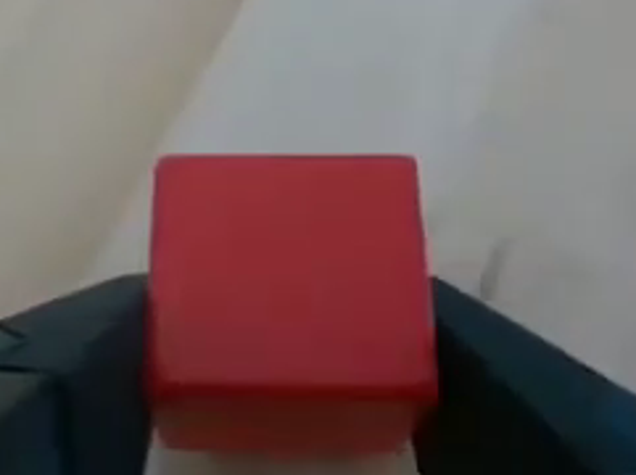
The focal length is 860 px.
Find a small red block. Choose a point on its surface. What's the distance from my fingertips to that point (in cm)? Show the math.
Where the fingertips would meet: pixel (272, 322), depth ~ 11.0 cm
Small red block: pixel (294, 331), depth ~ 9.2 cm
Ahead = object depth - fingertip depth = 9.2 - 11.0 = -1.8 cm
Right of the fingertips ~ 0.1 cm
Down from the fingertips ~ -0.2 cm
Distance = sqrt(ahead**2 + right**2 + down**2) = sqrt((-1.8)**2 + 0.1**2 + (-0.2)**2) = 1.8 cm
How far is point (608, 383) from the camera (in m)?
0.075
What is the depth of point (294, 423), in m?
0.096
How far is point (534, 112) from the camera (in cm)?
13.3
